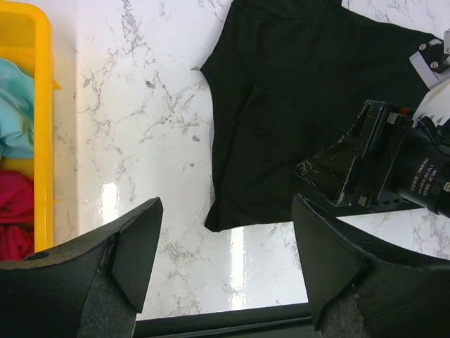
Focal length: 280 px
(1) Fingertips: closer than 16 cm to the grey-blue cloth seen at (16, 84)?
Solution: No.
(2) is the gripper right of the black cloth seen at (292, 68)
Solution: No.
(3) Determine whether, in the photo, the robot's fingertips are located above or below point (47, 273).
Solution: Above.
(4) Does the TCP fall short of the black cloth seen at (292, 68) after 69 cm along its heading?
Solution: No.
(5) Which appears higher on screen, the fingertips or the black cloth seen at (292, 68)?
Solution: The black cloth seen at (292, 68).
